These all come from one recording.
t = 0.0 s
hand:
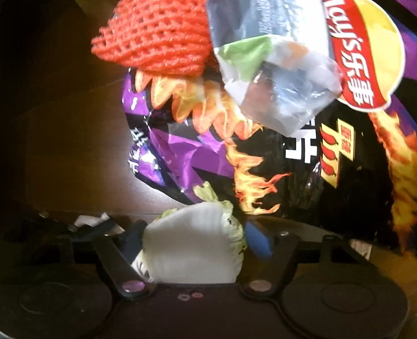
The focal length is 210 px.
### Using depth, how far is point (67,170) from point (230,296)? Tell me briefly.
The distance separating point (67,170) and point (230,296) is roughly 24.1 centimetres.

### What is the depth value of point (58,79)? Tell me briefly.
From the lens, point (58,79) is about 21.5 centimetres away.

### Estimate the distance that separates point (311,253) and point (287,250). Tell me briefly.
The distance from point (311,253) to point (287,250) is 1.2 centimetres.

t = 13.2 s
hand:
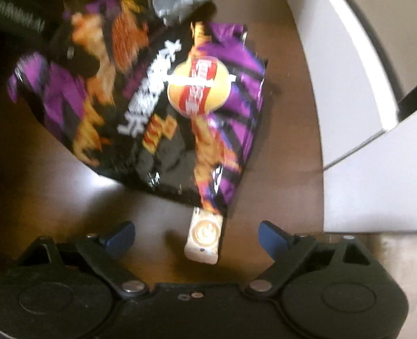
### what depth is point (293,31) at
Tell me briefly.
In camera coordinates, point (293,31) has a depth of 26.5 centimetres.

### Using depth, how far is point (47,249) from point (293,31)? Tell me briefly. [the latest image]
The segment joining point (47,249) and point (293,31) has a length of 37.3 centimetres.

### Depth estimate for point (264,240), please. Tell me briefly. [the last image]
Point (264,240) has a depth from the camera of 11.4 centimetres.

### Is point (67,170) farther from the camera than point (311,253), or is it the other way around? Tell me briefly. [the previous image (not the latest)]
When point (67,170) and point (311,253) are compared by camera distance, the farther is point (67,170).

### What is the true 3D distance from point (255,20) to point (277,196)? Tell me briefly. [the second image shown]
The distance separating point (255,20) and point (277,196) is roughly 26.6 centimetres.

